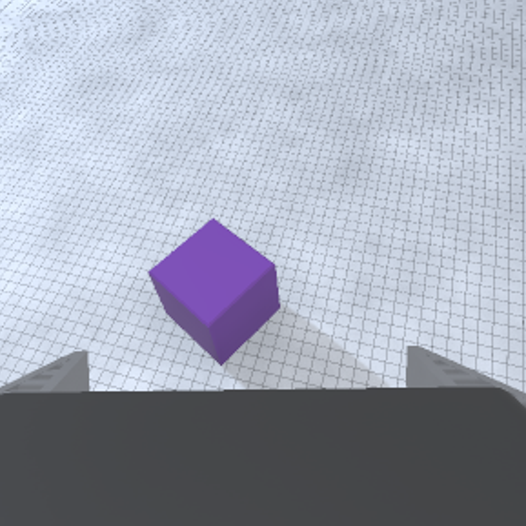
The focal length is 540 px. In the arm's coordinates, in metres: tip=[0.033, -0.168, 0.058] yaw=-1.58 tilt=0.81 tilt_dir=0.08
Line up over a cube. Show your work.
Cube: at (217, 290)
Where the gripper would land if lowered vertically: (277, 486)
Gap right in the image ≈ -0.026 m
Gap up in the image ≈ 0.090 m
Image right, in the arm's axes = (cos(yaw), sin(yaw)) = (cos(-1.58), sin(-1.58)) = (-0.009, -1.000)
Image up, in the arm's axes = (-sin(yaw), cos(yaw)) = (1.000, -0.009)
Move = gap right × image right + gap up × image up = -0.026 × (-0.009, -1.000) + 0.090 × (1.000, -0.009) = (0.090, 0.025) m
New position = tip + move = (0.033, -0.168) + (0.090, 0.025) = (0.123, -0.143) m
Length of the move = √(0.090² + 0.025²) = 0.093 m
Lined up before the move (within 0.02 m)? 0.093 ≥ 0.02, so no
